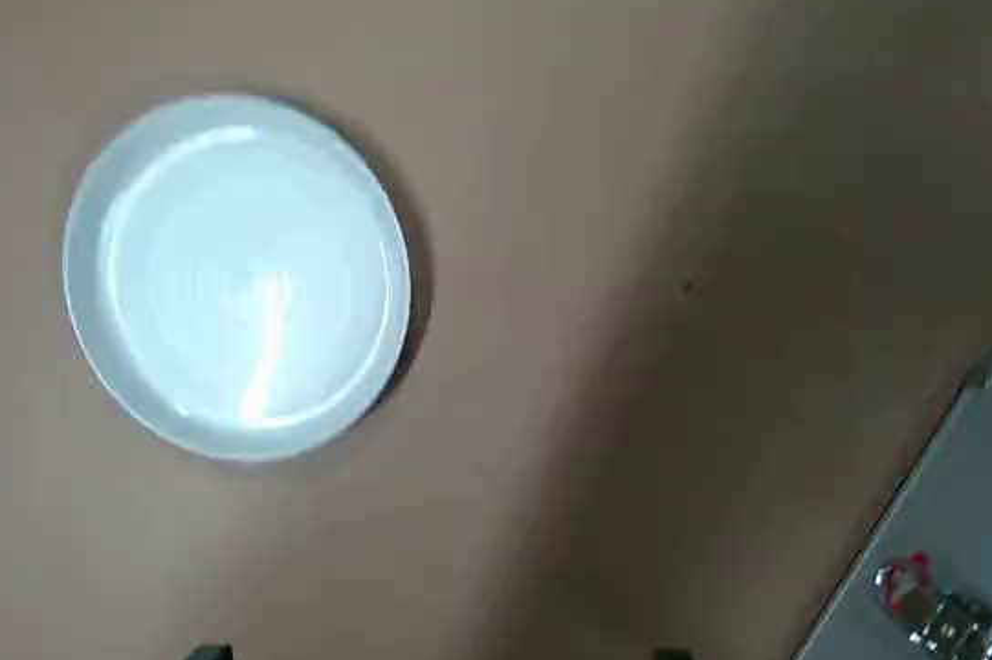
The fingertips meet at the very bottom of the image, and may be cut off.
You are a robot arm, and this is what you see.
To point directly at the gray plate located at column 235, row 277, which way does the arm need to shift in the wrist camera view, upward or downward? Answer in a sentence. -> Judging by the wrist camera, the tool tip reaches alignment with the gray plate by moving up.
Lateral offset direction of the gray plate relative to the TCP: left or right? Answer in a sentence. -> Relative to the end effector, the gray plate falls on the left.
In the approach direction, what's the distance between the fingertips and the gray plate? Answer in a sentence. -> Ignoring sideways offset, the gray plate is ahead of the fingertips along the tool axis by 9.4 inches.
